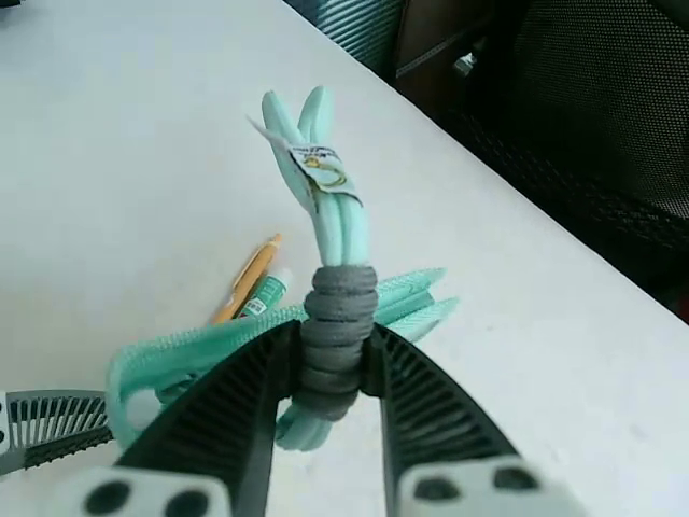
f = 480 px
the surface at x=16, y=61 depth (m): 0.44
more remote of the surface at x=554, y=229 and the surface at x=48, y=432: surface at x=554, y=229
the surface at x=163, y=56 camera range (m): 0.48
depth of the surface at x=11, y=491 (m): 0.29
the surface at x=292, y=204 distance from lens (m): 0.43
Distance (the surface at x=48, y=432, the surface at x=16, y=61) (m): 0.40
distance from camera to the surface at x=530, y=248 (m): 0.46
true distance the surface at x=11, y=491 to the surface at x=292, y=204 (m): 0.28
